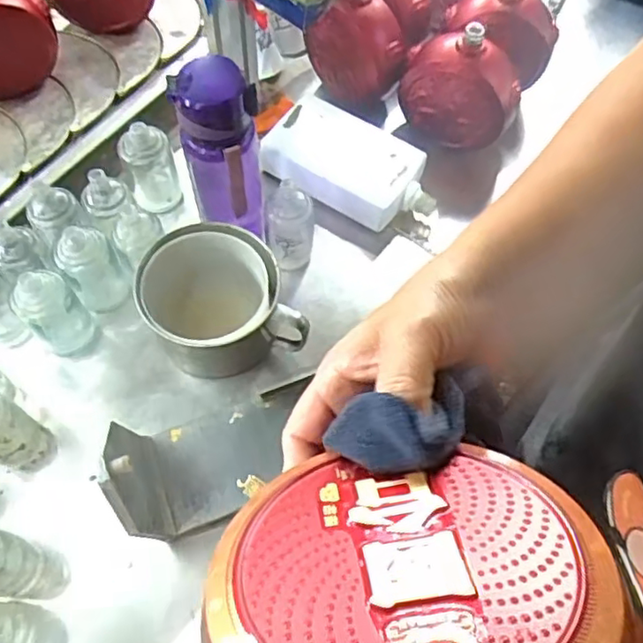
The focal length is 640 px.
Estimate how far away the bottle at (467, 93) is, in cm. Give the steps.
Endpoints: (471, 21), (470, 149)
Actual size ≈ 14.7 cm
Apparent size = sqrt((471 - 470)^2 + (149 - 21)^2) = 128 px
Depth = focal length * actual size / apparent size = 640 * 14.7 / 128 = 73.5 cm
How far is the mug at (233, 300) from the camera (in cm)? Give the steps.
Endpoints: (175, 229), (249, 370)
Actual size ≈ 16.4 cm
Apparent size = sqrt((249 - 175)^2 + (370 - 229)^2) = 159 px
Depth = focal length * actual size / apparent size = 640 * 16.4 / 159 = 66.0 cm
